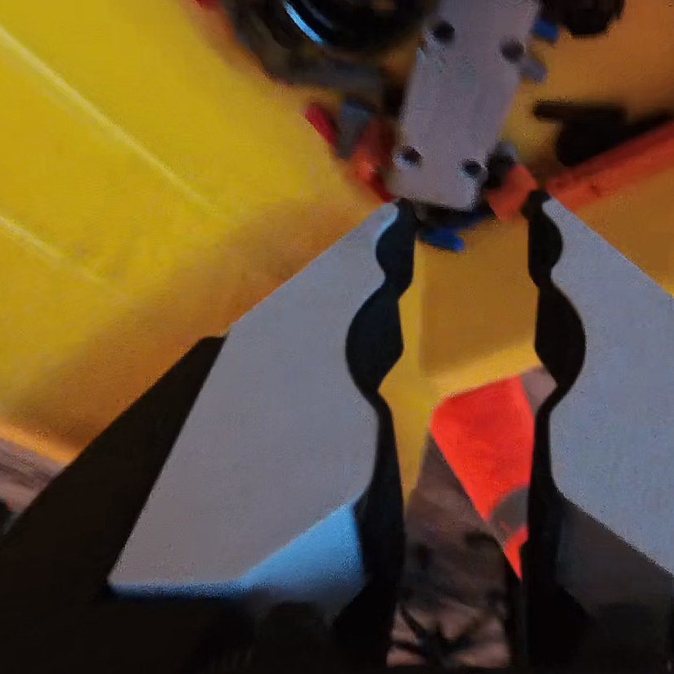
deeper object, pixel (0,646) vs pixel (194,111): pixel (194,111)
depth reading for pixel (247,244) (cm): 14.4
camera range to pixel (474,419) (cm): 108.9
straight-line distance pixel (0,646) to pixel (474,419) (cm): 105.9
pixel (220,155) or pixel (359,426) in front: pixel (359,426)
